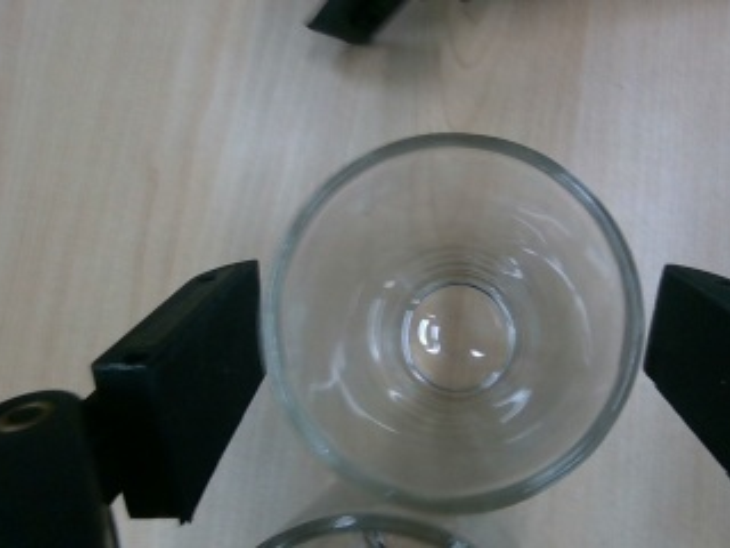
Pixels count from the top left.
Distance of the point at (400, 39) from camera < 0.27 m?
Yes
Checking: how far is the point at (106, 238) from my camera right now, in m? Leave out the unit.
0.223
What depth does the camera see the point at (498, 87) at, in m? Leave out the unit.
0.197
Roughly how far is the point at (44, 133) from the point at (106, 238) in the actual scene, in m? Leave out the unit.
0.061
depth of the point at (44, 133)
Answer in m. Leave out the unit.
0.237
Depth-wise, which is further back, the point at (76, 250) or the point at (213, 284)?
point at (76, 250)
